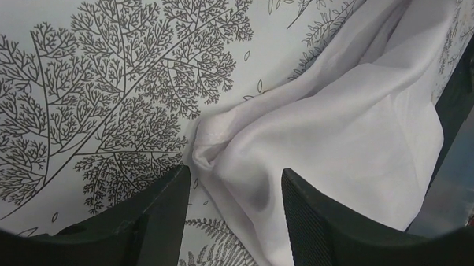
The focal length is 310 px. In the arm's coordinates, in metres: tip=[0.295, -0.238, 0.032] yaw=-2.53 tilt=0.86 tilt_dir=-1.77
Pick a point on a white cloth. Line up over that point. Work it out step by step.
White cloth: pixel (354, 125)
Spot straight below the gripper: (232, 173)
Offset right in the picture ~ 0.070 m
Offset up in the picture ~ 0.016 m
Picture right, in the arm's axes = (cos(yaw), sin(yaw)) = (cos(-2.53), sin(-2.53)) = (-0.819, -0.574)
Picture up, in the arm's axes = (-sin(yaw), cos(yaw)) = (0.574, -0.819)
Move = offset right * picture right + offset up * picture up = 0.070 * (-0.819, -0.574) + 0.016 * (0.574, -0.819) = (-0.048, -0.053) m
New position = tip + move = (0.295, -0.238) + (-0.048, -0.053) = (0.247, -0.291) m
Length of the move = sqrt((-0.048)**2 + (-0.053)**2) = 0.072 m
Lined up before moving (within 0.02 m)? 0.072 >= 0.02, so no
